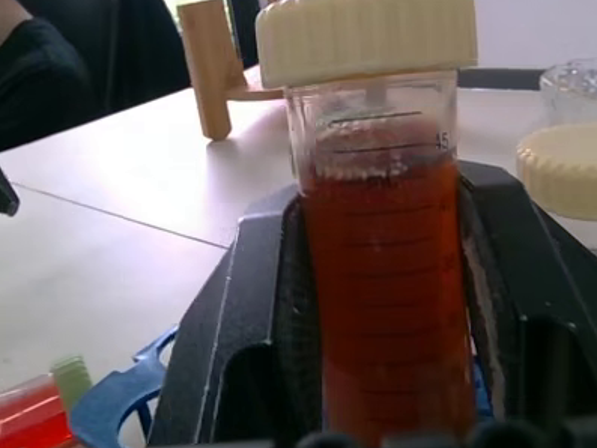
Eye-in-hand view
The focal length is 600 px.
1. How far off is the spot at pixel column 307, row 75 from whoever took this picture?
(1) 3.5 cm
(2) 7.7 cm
(2) 7.7 cm
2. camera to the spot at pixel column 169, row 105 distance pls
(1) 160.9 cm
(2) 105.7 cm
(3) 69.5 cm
(3) 69.5 cm
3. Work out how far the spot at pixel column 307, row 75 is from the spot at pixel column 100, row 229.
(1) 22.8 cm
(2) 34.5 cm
(2) 34.5 cm
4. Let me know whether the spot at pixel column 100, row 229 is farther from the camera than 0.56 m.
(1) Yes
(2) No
(2) No
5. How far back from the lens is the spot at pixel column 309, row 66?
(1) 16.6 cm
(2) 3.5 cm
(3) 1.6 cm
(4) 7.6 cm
(4) 7.6 cm
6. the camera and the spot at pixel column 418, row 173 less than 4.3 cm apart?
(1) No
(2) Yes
(1) No
